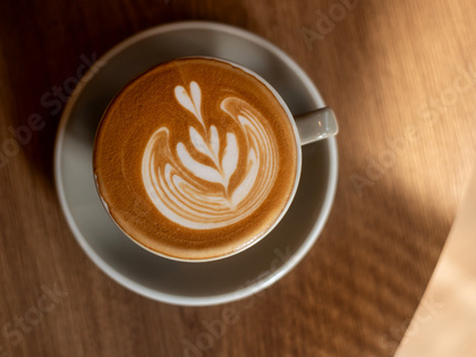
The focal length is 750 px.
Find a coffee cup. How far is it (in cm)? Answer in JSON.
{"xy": [200, 159], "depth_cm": 36.8}
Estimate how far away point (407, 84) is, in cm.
41.6
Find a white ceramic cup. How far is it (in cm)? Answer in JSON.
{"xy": [303, 137], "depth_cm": 37.7}
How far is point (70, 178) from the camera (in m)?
0.391
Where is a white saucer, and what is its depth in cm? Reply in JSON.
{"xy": [134, 255], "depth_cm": 39.8}
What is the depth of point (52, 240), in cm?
40.0
